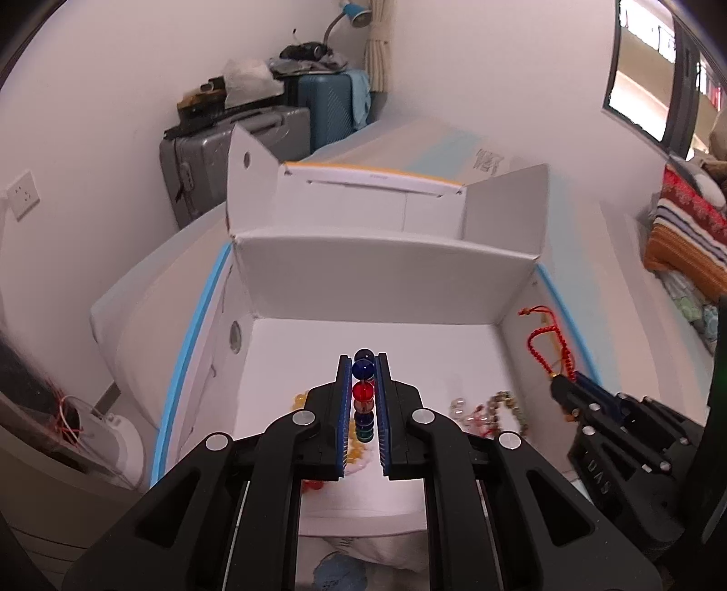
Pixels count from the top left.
Prompt: How far does the camera sit from the open white box seen at (386, 263), in cm? Roughly is fine. Number only.
Response: 28

Prompt: What's the distance to point (470, 450) from the camera position, in cm? Roughly is fine. Number only.
Response: 6

Prompt: For this image, is point (365, 57) less than 40 centimeters away from the camera?
Response: no

Prompt: How far does point (338, 286) lie from the point of view of this shot, in cm? Roughly is fine. Number only.
Response: 29

Prompt: Camera distance of point (350, 245), in cm? Roughly is fine. Number only.
Response: 26

Prompt: Has point (539, 310) got more than 40 centimeters of space between it and the camera?
Response: no

Prompt: Can you tell if point (335, 100) is closer to the camera than point (516, 197)?
Response: no

